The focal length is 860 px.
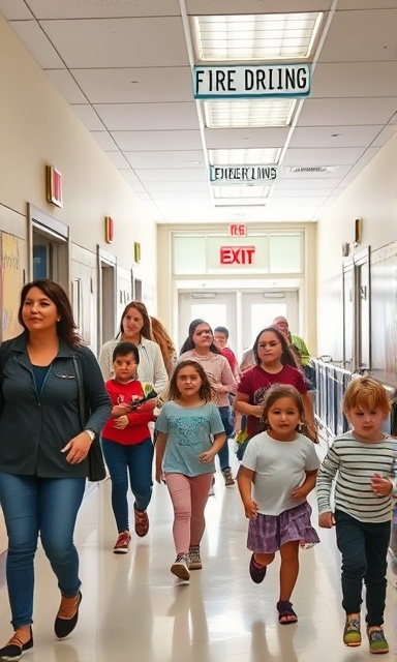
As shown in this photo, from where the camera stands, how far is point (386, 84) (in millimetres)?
6828

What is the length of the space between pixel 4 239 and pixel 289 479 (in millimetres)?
2422

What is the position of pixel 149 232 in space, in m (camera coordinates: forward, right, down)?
(14.47, -0.83, -1.66)

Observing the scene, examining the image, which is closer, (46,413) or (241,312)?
(46,413)

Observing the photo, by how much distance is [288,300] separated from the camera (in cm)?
1648

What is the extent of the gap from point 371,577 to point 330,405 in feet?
21.5

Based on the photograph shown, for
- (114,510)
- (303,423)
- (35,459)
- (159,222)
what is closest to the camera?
(35,459)

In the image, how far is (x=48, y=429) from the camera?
141 inches

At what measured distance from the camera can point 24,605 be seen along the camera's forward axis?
11.6 feet

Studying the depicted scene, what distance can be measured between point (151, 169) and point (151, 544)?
5.90 m

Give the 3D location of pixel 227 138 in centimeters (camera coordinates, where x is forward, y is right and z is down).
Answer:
(887, 30, -199)

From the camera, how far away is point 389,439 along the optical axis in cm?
370

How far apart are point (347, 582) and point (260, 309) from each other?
1319 centimetres

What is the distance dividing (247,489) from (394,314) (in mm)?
4675

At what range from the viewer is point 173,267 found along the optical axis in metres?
16.1

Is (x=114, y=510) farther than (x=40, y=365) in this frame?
Yes

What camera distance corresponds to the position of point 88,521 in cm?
635

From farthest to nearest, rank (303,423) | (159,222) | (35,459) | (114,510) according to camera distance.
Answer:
(159,222) > (114,510) > (303,423) > (35,459)

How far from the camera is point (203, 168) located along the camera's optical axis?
34.1ft

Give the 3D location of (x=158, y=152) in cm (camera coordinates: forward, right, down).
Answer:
(948, -44, -197)

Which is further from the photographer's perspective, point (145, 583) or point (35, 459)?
point (145, 583)

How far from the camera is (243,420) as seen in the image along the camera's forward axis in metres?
5.66

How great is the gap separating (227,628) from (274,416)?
1.00 metres
